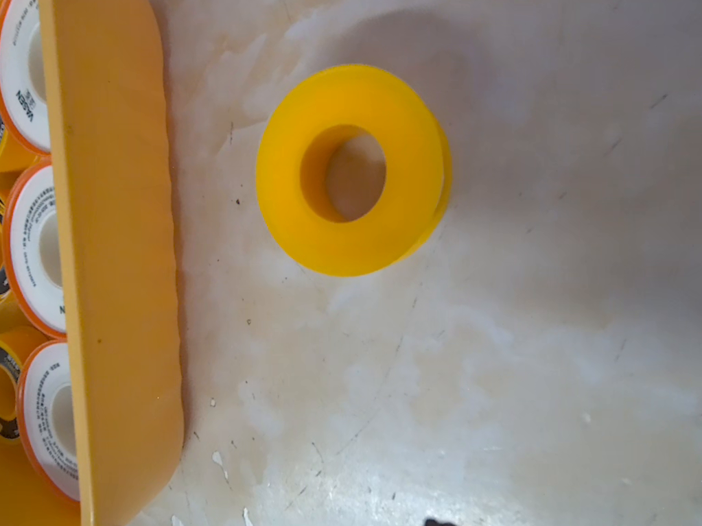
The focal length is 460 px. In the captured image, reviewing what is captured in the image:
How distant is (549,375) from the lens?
15.3 centimetres

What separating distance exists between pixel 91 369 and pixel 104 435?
22mm

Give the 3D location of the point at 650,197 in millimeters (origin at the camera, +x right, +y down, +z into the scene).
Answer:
(80, -16, 143)

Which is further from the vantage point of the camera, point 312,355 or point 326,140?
point 312,355

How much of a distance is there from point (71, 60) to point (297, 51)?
76mm

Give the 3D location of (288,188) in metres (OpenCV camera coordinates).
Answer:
(-0.021, -0.022, 0.148)

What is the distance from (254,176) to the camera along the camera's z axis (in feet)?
0.59

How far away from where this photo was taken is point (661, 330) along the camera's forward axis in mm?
144

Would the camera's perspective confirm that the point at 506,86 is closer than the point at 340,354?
Yes

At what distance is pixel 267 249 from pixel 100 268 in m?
0.06

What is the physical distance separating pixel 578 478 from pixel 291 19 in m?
0.17

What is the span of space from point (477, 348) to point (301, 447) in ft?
0.26

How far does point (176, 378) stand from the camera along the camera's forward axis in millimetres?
186

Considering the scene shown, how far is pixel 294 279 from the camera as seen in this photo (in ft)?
0.58

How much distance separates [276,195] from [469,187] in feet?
0.20

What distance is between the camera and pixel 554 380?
15.2 centimetres

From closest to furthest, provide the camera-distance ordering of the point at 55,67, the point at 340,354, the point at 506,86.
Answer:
the point at 55,67, the point at 506,86, the point at 340,354

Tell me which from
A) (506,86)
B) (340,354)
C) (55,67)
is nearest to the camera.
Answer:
(55,67)

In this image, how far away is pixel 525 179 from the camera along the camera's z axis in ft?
0.50

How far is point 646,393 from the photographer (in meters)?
0.14

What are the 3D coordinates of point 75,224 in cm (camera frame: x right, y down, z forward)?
(-8.5, -1.1, 13.1)

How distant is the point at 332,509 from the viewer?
0.587 ft

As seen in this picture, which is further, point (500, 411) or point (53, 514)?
point (53, 514)
